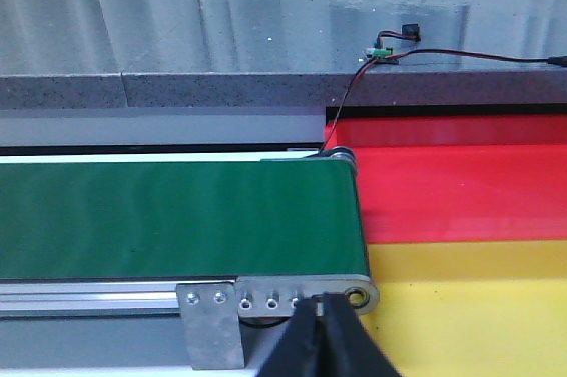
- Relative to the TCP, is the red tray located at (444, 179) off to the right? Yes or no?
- yes
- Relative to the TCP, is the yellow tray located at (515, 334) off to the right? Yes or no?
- yes
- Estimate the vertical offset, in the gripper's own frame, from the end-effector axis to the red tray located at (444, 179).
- down 9.1 centimetres
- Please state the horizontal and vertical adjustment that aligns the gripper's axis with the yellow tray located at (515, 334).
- right 12.8 centimetres, then down 12.9 centimetres
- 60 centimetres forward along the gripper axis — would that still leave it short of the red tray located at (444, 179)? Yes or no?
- no
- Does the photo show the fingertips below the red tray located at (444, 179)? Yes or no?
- yes
